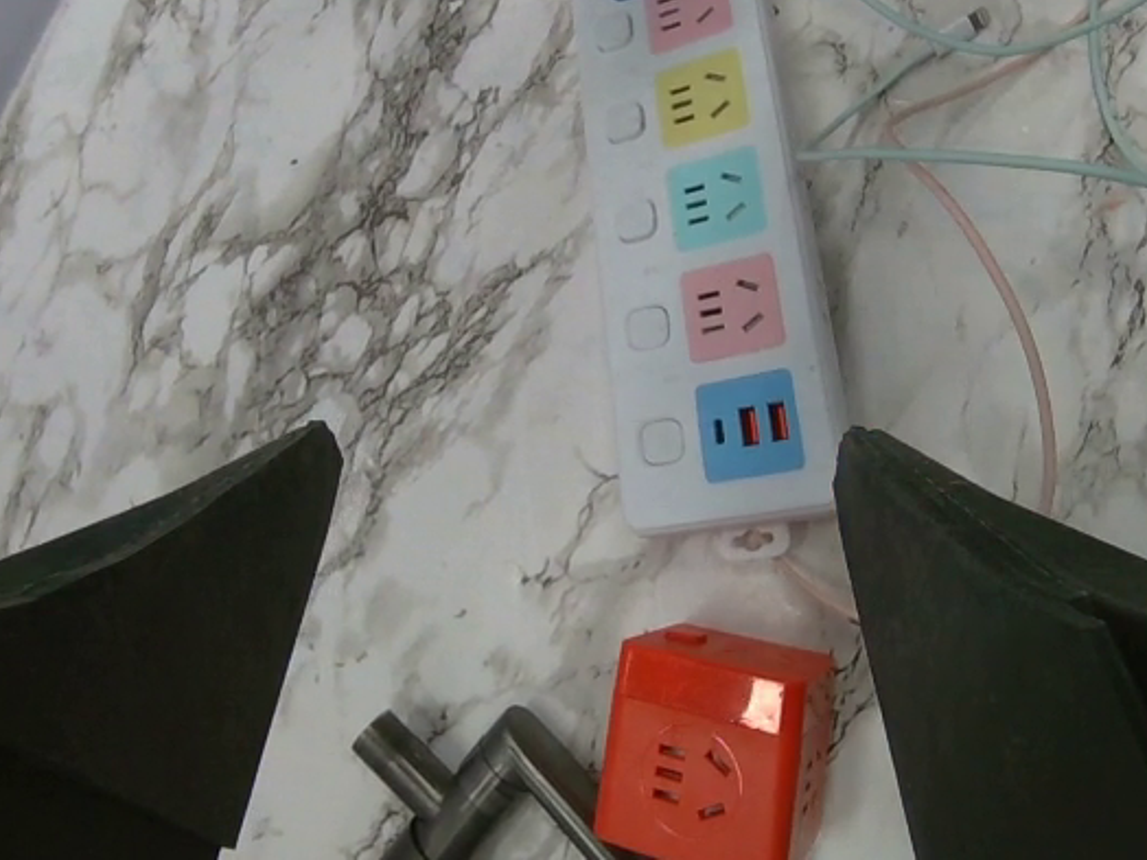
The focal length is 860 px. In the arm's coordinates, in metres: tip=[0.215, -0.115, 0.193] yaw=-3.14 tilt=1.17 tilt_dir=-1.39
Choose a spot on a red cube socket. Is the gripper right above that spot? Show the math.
Red cube socket: pixel (719, 716)
Going straight down, the gripper lands at: (780, 506)
Gap right in the picture ≈ -0.016 m
Gap up in the picture ≈ -0.061 m
Picture right, in the arm's axes = (cos(yaw), sin(yaw)) = (cos(-3.14), sin(-3.14)) = (-1.000, -0.002)
Picture up, in the arm's axes = (-sin(yaw), cos(yaw)) = (0.002, -1.000)
Move = gap right × picture right + gap up × picture up = -0.016 × (-1.000, -0.002) + (-0.061) × (0.002, -1.000) = (0.016, 0.061) m
Target = tip + move = (0.215, -0.115) + (0.016, 0.061) = (0.231, -0.054) m
Distance to move = √(0.016² + 0.061²) = 0.063 m
Lined up (within 0.02 m)? 0.063 ≥ 0.02, so no
